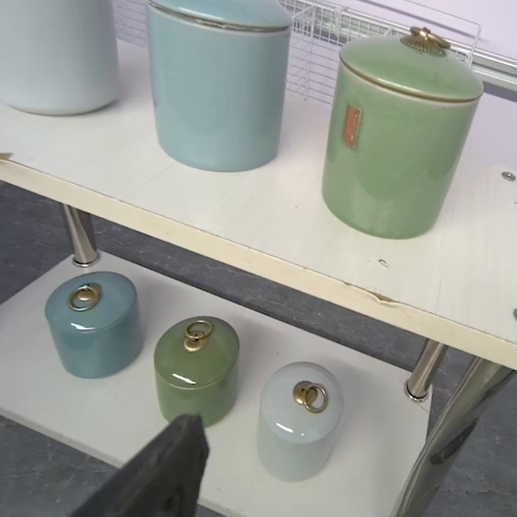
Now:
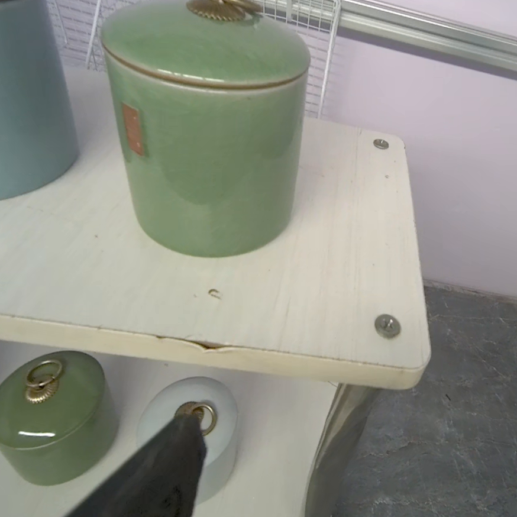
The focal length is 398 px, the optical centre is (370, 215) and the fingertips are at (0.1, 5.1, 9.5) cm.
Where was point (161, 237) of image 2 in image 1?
[342, 215]
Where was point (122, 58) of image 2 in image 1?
[359, 72]
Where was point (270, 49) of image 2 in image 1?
[457, 76]
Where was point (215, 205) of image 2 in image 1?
[391, 195]
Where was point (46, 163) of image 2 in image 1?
[261, 152]
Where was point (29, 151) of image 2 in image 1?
[254, 141]
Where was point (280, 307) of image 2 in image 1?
[434, 283]
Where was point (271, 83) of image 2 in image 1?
[460, 99]
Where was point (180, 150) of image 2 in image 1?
[384, 143]
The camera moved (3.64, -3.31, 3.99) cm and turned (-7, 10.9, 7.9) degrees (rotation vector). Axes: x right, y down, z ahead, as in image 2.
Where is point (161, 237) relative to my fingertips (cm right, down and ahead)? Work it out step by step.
Same point in image 1: (342, 215)
Lens distortion: small
Without the rotation = (342, 215) rotated by (7, -10.9, -7.9) degrees = (260, 175)
Disparity in x = 260 - 161 = 99 px
Pixels from centre = 260 - 370 = -110 px
Depth = (focal length · move right - pixels from centre · move ahead) / disparity = (398 · 3.64 - (-110) · 3.99) / 99 = (1448.72 - (-438.9)) / 99 = 1887.62 / 99 = 19.1 cm
Right of the camera = (x - centre x) · depth / focal length = (161 - 370) · 19.1 / 398 = -10.0 cm
Down from the camera = (y - centre y) · depth / focal length = (237 - 215) · 19.1 / 398 = 1.1 cm
Offset = (right, down, depth) - fingertips = (-10.0, 1.1, 19.1) - (0.1, 5.1, 9.5) = (-10.1, -4.0, 9.6) cm
Between the fingers? no
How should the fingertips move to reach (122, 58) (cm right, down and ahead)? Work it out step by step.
Same point in image 1: (359, 72)
Lens distortion: small
Without the rotation = (359, 72) rotated by (7, -10.9, -7.9) degrees = (254, 18)
Disparity in x = 254 - 122 = 132 px
Pixels from centre = 254 - 370 = -116 px
Depth = (focal length · move right - pixels from centre · move ahead) / disparity = (398 · 3.64 - (-116) · 3.99) / 132 = (1448.72 - (-462.84)) / 132 = 1911.56 / 132 = 14.5 cm
Right of the camera ≈ -9.1 cm
Down from the camera ≈ -5.3 cm
Offset = (right, down, depth) - fingertips = (-9.1, -5.3, 14.5) - (0.1, 5.1, 9.5) = (-9.2, -10.4, 5.0) cm
Between the fingers? no
